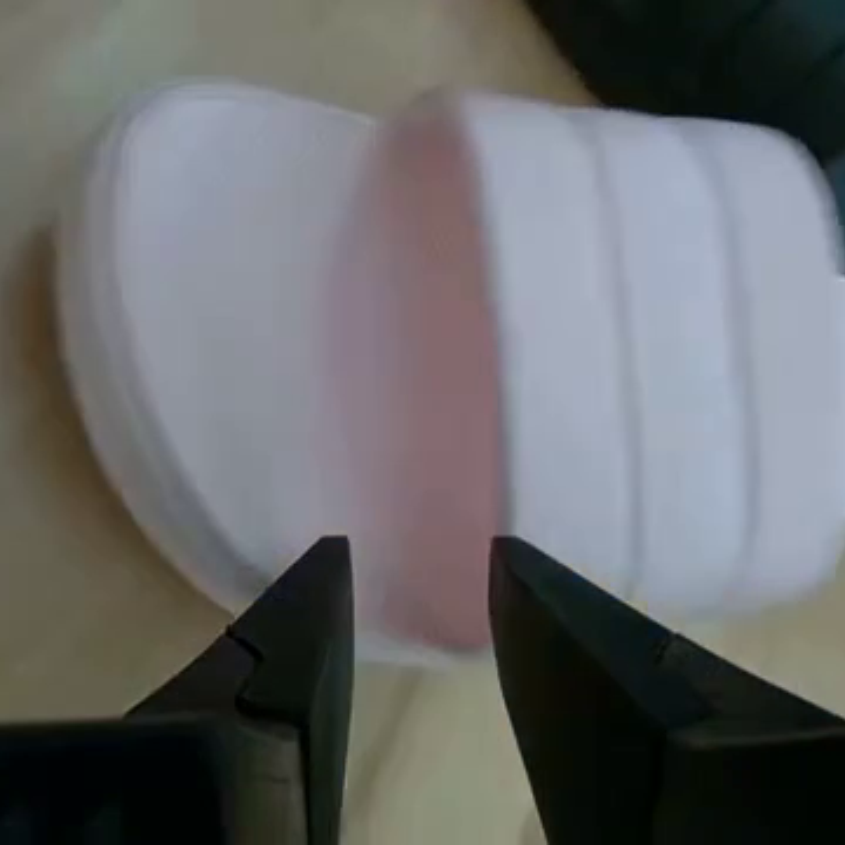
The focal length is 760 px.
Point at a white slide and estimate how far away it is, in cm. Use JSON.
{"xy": [480, 318], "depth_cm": 10.3}
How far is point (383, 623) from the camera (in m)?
0.113
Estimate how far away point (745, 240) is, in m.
0.122
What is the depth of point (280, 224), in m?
0.113
